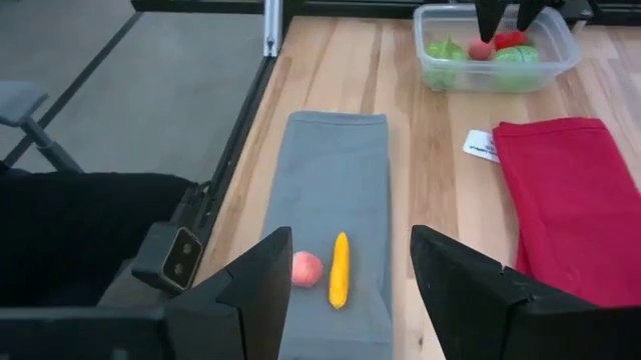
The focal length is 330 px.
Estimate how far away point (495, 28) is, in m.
0.352
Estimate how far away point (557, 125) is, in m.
0.342
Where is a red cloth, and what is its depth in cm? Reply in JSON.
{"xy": [571, 184], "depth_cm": 30.8}
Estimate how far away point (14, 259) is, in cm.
51.8
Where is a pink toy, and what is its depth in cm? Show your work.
Location: (305, 264)
Endpoints: (306, 286), (308, 252)
Size in pixels = sqrt((308 - 306)^2 + (286 - 252)^2) = 34 px
Physical size ≈ 2.7 cm
Distance = focal length * physical size / size in pixels = 330 * 2.7 / 34 = 26.2 cm
